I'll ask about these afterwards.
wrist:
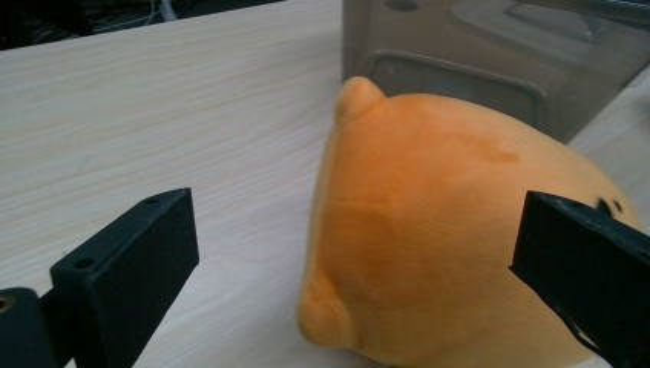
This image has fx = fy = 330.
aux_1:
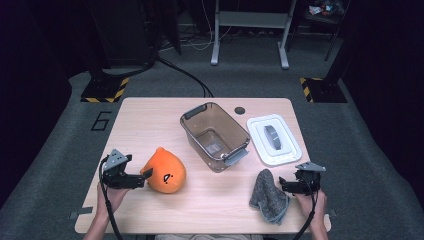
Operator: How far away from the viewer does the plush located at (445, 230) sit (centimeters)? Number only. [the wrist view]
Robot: 11.3
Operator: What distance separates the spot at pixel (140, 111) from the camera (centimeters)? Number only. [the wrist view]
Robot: 29.7
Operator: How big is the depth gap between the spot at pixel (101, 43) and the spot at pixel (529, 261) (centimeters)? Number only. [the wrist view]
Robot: 29.9
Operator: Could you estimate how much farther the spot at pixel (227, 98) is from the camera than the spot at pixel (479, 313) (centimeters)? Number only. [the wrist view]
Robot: 20.1
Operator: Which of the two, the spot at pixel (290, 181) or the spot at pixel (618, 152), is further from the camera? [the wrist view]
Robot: spot at pixel (618, 152)
